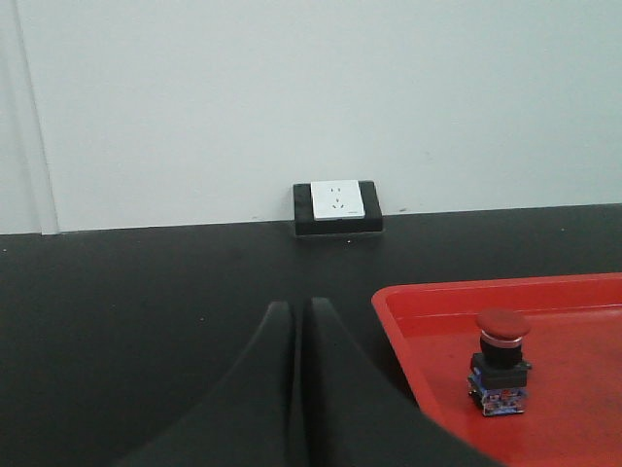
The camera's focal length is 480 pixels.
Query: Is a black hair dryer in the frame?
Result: Nope
